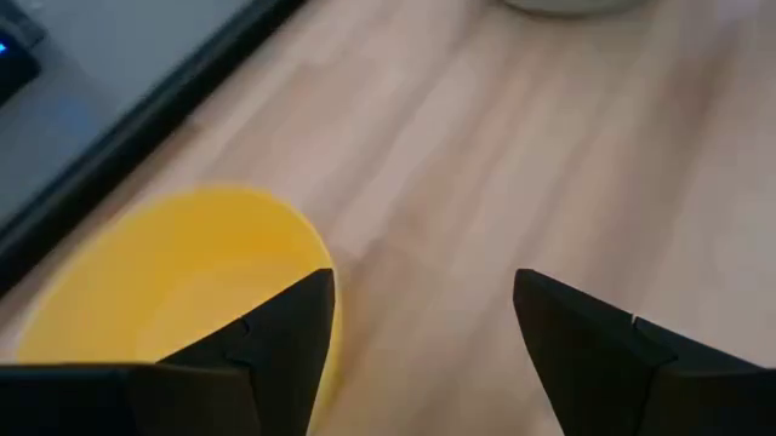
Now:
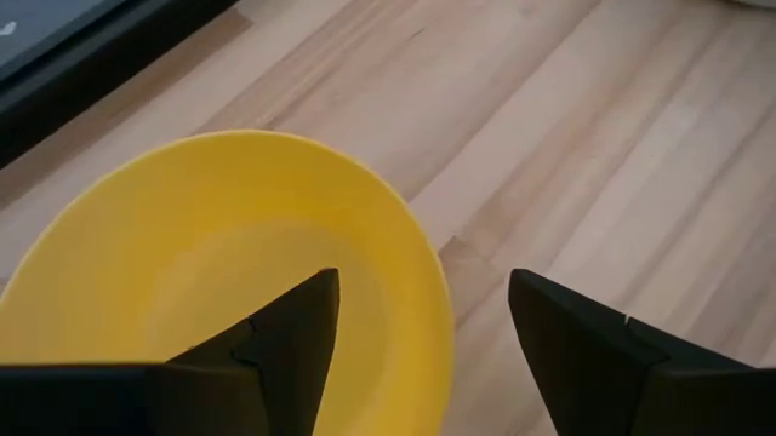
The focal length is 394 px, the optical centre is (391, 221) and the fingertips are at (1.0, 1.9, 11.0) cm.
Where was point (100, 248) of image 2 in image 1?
[95, 302]
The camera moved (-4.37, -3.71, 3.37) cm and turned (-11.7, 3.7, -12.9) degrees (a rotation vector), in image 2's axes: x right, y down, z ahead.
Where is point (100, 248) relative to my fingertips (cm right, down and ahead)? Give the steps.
Same point in image 1: (95, 302)
Lens distortion: small
Without the rotation = (95, 302) rotated by (11.7, -3.7, 12.9) degrees = (52, 149)
Shift in y = 149 - 248 = -99 px
Pixels from centre = 149 - 221 = -72 px
Depth = (focal length * move down - pixels from centre * move ahead) / shift = (394 * (-3.71) - (-72) * 3.37) / (-99) = (-1461.74 - (-242.64)) / (-99) = -1219.1 / (-99) = 12.3 cm
Right of the camera = (x - centre x) * depth / focal length = (100 - 391) * 12.3 / 394 = -9.1 cm
Down from the camera = (y - centre y) * depth / focal length = (248 - 221) * 12.3 / 394 = 0.8 cm
From the fingertips = (right, down, depth) - fingertips = (-9.1, 0.8, 12.3) - (1.0, 1.9, 11.0) = (-10.1, -1.1, 1.3) cm
Between the fingers? no
